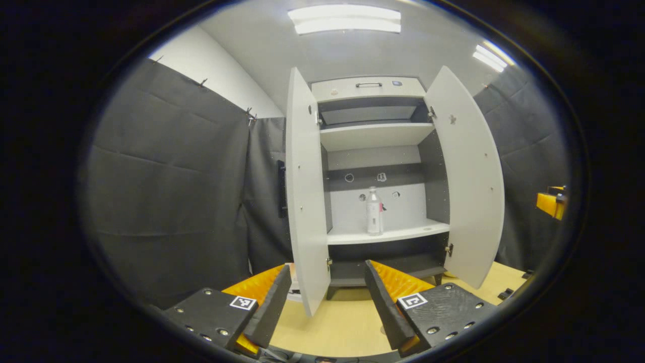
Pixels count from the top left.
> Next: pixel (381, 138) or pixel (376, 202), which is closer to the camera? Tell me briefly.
Looks like pixel (376, 202).
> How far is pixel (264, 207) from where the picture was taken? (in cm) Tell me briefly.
Around 109.2 centimetres.
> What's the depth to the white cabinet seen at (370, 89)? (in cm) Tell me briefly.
I'd estimate 58.1 centimetres.
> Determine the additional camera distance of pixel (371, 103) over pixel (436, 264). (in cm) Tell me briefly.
15.5 centimetres.
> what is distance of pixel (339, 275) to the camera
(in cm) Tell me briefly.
About 56.9 centimetres from the camera.
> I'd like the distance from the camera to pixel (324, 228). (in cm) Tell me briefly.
It's 53.9 centimetres away.
